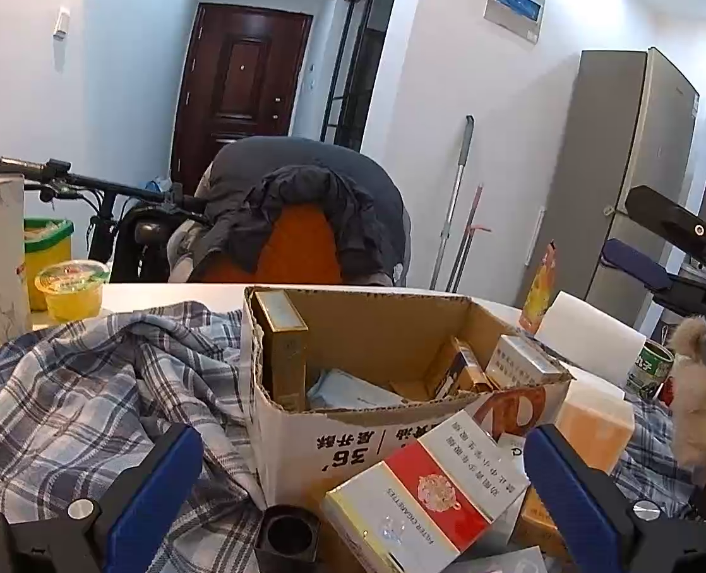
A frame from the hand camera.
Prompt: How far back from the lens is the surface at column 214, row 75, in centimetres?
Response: roughly 338.2 cm

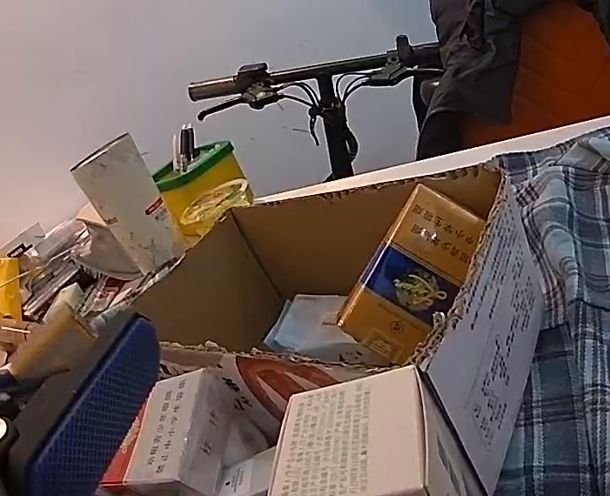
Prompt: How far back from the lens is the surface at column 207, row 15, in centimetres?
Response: roughly 123.5 cm

